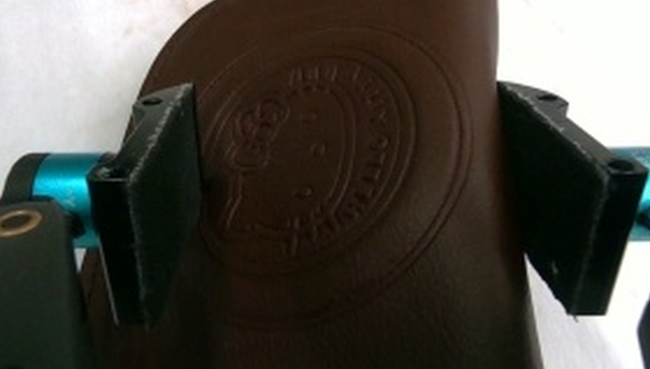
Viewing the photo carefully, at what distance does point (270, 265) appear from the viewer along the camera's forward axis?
92 millimetres

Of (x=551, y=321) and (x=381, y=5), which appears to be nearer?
(x=381, y=5)

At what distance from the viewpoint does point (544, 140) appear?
0.294 feet

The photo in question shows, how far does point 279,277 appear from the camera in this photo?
0.091 m

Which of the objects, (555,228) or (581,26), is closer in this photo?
(555,228)

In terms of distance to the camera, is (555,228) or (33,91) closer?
(555,228)

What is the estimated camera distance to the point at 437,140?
94 millimetres

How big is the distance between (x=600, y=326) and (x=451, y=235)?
0.075 meters

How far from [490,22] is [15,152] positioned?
0.122m

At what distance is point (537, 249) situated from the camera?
0.094 meters

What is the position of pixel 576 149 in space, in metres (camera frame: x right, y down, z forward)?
(0.040, -0.006, 0.081)

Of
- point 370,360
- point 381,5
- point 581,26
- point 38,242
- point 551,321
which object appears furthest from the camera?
point 581,26

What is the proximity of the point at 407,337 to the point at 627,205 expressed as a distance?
38mm

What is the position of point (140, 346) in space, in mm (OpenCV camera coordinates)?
(-34, 30, 93)

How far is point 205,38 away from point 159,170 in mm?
61

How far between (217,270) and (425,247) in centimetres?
3.8

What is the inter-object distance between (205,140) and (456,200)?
2.11 inches

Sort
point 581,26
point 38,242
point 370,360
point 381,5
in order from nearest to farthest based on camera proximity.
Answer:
point 38,242 < point 370,360 < point 381,5 < point 581,26

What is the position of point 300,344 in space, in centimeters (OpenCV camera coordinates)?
(-0.4, 2.7, 8.6)

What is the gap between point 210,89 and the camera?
117mm

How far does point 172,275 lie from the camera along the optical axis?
0.291 ft

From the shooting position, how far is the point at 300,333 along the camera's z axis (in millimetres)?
86

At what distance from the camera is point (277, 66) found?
11.3cm
